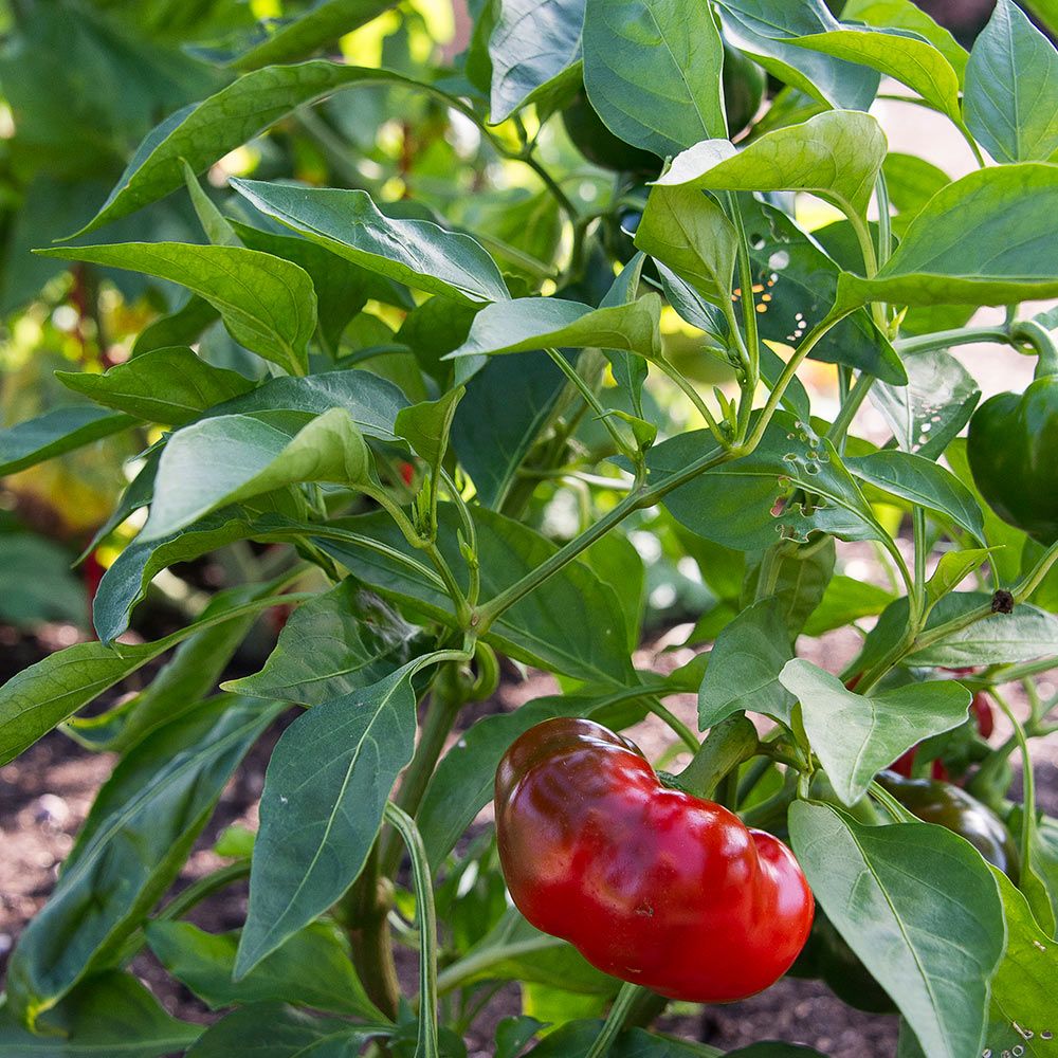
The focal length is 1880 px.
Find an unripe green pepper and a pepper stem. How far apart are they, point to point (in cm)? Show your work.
Unripe green pepper: at (956, 817), depth ≈ 56.1 cm
Pepper stem: at (718, 755), depth ≈ 49.3 cm
Offset across the image ≈ 8.3 cm
Depth offset = 56.1 − 49.3 = 6.8 cm
Distance = √(offset across the image² + depth offset²) = √(8.3² + 6.8²) = 10.7 cm
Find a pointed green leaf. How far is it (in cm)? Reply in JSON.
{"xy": [131, 845], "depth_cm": 60.8}
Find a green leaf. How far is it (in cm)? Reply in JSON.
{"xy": [226, 129], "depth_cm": 52.3}
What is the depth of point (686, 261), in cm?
44.5
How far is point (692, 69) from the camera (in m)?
0.456
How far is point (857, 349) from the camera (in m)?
0.485
